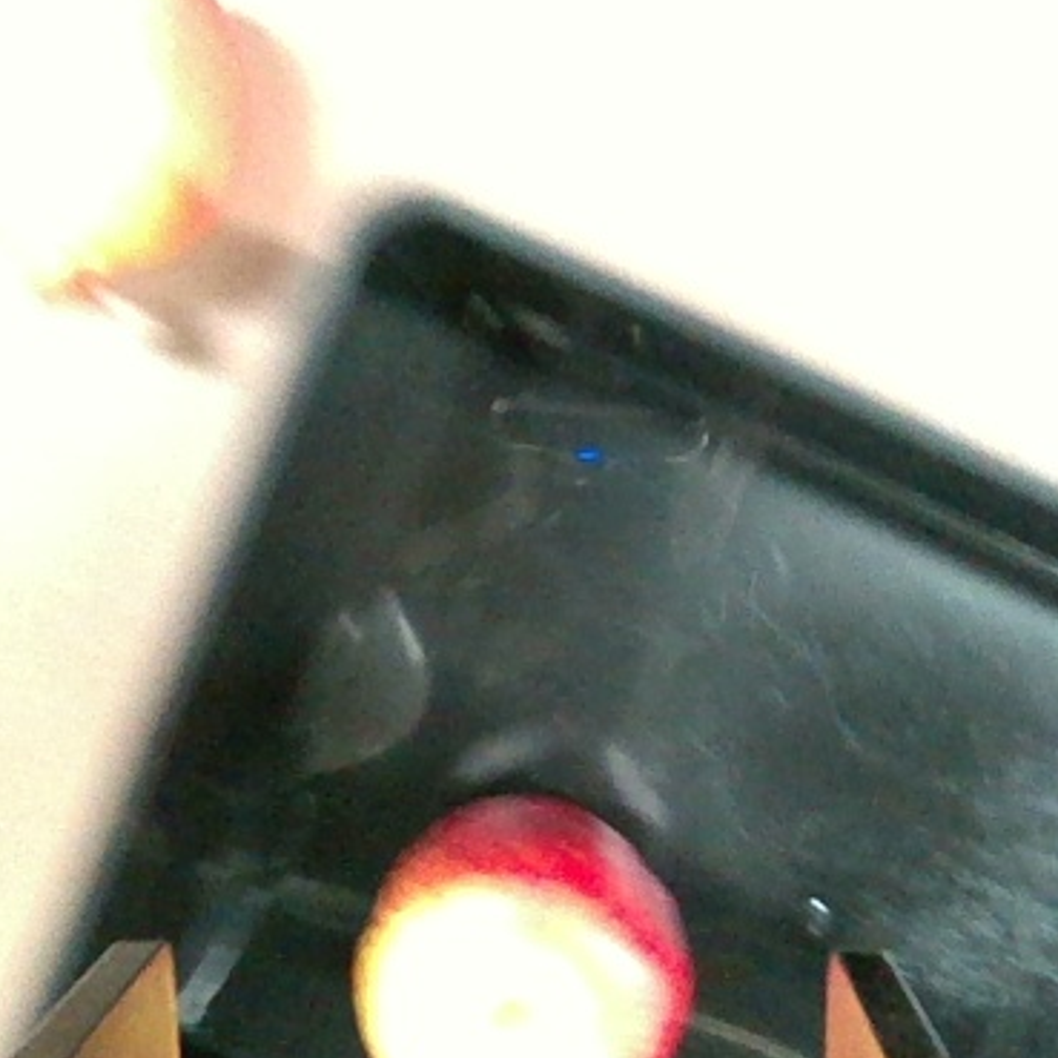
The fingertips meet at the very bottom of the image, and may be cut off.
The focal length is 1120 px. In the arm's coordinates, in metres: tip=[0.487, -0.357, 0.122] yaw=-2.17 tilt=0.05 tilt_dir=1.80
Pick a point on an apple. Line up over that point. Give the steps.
Apple: pixel (520, 967)
Going straight down, the gripper lands at: (549, 763)
Gap right in the image ≈ -0.002 m
Gap up in the image ≈ -0.023 m
Image right, in the arm's axes = (cos(yaw), sin(yaw)) = (cos(-2.17), sin(-2.17)) = (-0.564, -0.826)
Image up, in the arm's axes = (-sin(yaw), cos(yaw)) = (0.826, -0.564)
Move = gap right × image right + gap up × image up = -0.002 × (-0.564, -0.826) + (-0.023) × (0.826, -0.564) = (-0.018, 0.015) m
New position = tip + move = (0.487, -0.357) + (-0.018, 0.015) = (0.469, -0.342) m
Distance to move = √((-0.018)² + 0.015²) = 0.023 m
Lined up to begin with (within 0.02 m)? 0.023 ≥ 0.02, so no
